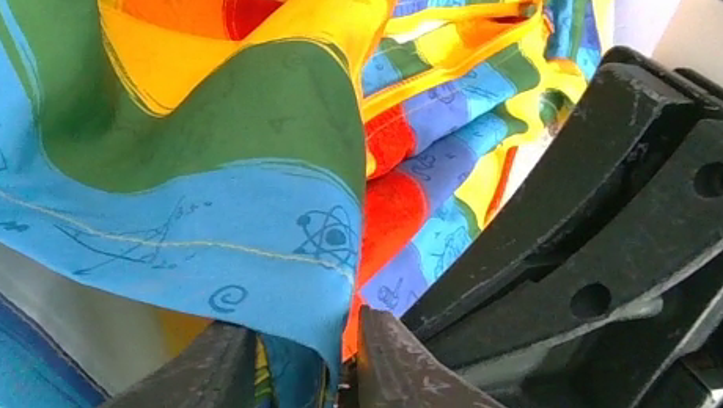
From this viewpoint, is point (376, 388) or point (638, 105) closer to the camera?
point (376, 388)

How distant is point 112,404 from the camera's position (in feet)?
0.281

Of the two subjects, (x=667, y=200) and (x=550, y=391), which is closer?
(x=667, y=200)

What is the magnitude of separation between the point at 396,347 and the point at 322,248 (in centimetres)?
3.5

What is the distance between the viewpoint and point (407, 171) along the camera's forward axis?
1.153 feet

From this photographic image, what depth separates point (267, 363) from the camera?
13.5cm

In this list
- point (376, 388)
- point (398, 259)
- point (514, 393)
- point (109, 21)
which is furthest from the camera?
point (398, 259)

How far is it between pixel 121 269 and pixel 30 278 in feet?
0.248

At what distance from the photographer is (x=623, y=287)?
141mm

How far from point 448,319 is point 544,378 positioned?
1.32 inches

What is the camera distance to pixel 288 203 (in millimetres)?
148

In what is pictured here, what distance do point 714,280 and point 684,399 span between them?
0.031 meters

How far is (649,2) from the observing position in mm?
752

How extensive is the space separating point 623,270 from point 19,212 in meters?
0.141

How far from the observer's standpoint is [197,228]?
14.8 cm

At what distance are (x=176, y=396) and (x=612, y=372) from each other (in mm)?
114

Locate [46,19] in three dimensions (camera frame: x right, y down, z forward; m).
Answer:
(-0.085, -0.050, 0.179)

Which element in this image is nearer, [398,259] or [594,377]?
[594,377]

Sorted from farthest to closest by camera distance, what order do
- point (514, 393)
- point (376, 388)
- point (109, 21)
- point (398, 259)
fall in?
point (398, 259), point (109, 21), point (514, 393), point (376, 388)

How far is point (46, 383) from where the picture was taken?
0.176 metres

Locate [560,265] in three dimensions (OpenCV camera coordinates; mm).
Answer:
(45, 14, 157)

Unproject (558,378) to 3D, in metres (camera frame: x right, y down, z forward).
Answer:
(0.050, 0.045, 0.173)

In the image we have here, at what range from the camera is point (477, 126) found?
41.3cm
